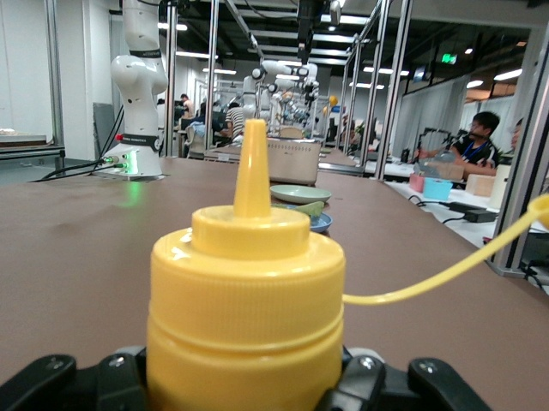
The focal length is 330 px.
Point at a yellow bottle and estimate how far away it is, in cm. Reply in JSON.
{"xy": [244, 331], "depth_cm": 7.5}
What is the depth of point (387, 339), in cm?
36.2
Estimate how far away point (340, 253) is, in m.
0.094
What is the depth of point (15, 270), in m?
0.431
